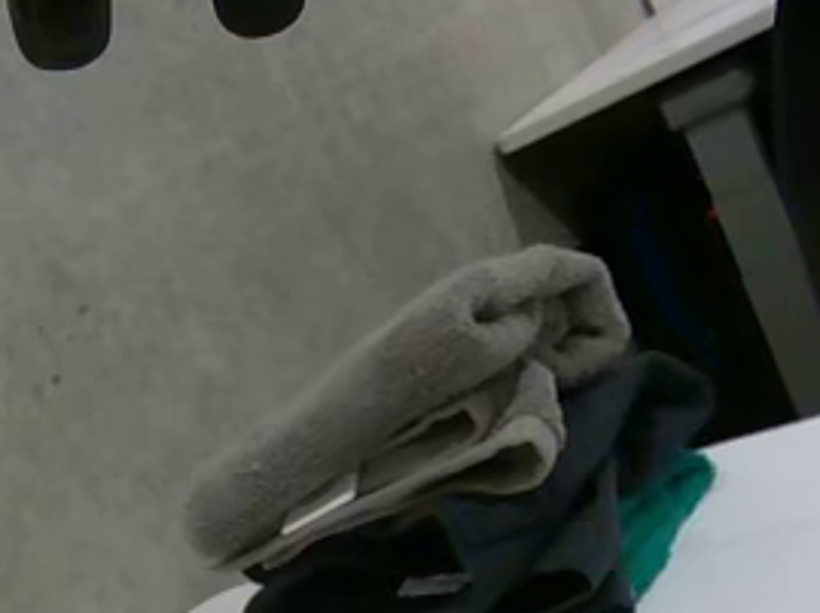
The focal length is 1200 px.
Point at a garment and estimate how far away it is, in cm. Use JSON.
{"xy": [541, 303], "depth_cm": 55.4}
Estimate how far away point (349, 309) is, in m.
1.28
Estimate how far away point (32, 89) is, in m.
0.98
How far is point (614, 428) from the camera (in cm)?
59.6
